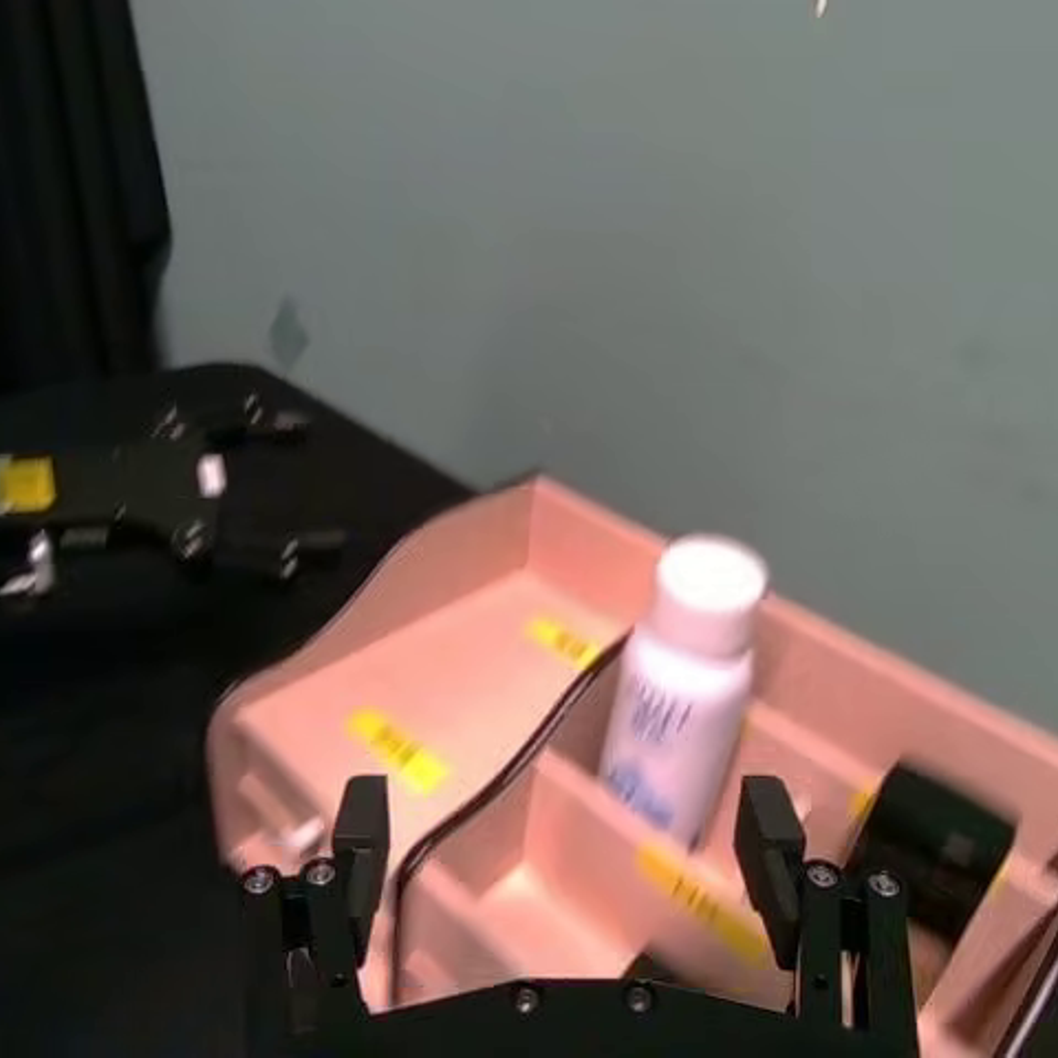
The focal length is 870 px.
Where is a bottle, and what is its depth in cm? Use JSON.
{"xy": [688, 660], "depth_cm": 27.5}
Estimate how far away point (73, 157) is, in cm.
87.1
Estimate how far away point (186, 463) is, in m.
0.399
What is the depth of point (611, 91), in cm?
52.2
